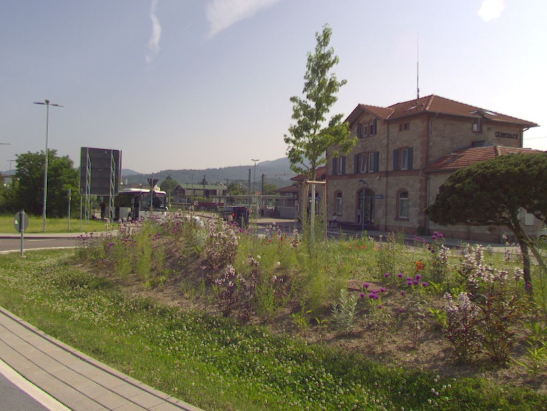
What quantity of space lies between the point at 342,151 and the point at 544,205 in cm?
794

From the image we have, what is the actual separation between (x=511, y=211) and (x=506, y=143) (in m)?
34.8

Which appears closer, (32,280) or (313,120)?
(32,280)

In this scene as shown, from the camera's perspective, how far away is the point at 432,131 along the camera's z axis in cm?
3541

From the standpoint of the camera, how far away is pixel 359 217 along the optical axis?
42.0 meters

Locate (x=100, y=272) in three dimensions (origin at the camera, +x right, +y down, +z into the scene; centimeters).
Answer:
(-344, 130, 951)

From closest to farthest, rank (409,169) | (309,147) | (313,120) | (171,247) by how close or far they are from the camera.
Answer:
1. (171,247)
2. (313,120)
3. (309,147)
4. (409,169)

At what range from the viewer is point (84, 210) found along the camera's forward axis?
3695 centimetres

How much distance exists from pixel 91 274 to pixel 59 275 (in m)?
0.82

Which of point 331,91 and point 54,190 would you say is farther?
point 54,190

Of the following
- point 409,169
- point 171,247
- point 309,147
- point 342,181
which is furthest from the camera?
point 342,181

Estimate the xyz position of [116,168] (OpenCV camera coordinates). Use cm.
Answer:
(-1270, -292, 3856)

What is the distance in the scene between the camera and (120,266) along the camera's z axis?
33.4 ft

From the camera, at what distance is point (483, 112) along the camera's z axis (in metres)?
39.5

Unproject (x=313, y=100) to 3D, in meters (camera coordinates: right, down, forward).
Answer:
(1.23, -3.14, 14.98)

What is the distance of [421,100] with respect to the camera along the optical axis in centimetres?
4204

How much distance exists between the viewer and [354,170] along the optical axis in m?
42.8

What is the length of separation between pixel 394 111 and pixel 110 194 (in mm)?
24926

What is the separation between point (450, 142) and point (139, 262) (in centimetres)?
3189

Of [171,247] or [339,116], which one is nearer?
[171,247]

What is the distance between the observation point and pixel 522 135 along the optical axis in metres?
39.1

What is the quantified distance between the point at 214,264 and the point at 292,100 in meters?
8.38

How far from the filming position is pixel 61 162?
51.6m
